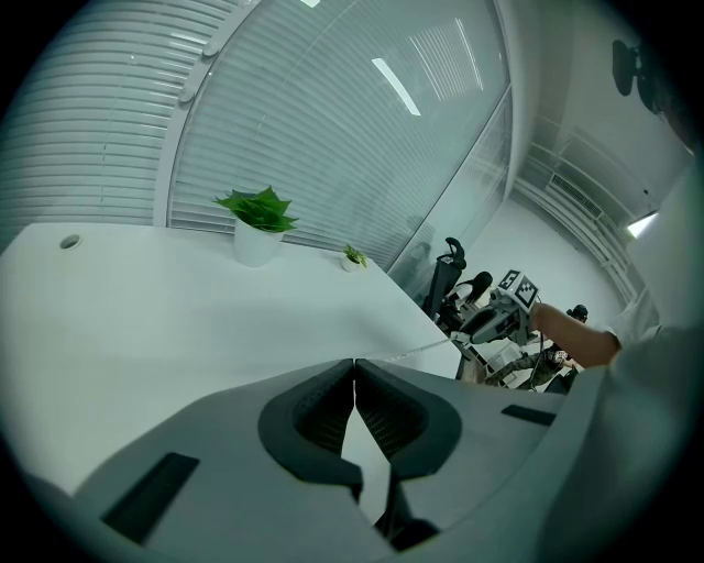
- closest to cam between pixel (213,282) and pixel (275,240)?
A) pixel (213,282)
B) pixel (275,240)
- A) pixel (213,282)
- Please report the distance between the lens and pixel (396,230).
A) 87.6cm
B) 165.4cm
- A) 87.6cm
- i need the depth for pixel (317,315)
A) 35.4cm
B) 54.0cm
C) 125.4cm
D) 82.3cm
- A) 35.4cm
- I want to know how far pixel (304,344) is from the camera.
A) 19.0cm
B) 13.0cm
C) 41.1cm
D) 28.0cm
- D) 28.0cm
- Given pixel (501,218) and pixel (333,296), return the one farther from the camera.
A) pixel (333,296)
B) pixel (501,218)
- B) pixel (501,218)
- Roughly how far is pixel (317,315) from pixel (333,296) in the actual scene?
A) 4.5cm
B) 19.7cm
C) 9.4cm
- C) 9.4cm
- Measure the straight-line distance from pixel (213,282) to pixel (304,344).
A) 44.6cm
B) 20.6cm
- B) 20.6cm
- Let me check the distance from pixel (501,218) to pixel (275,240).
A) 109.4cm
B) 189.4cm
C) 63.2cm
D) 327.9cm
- D) 327.9cm
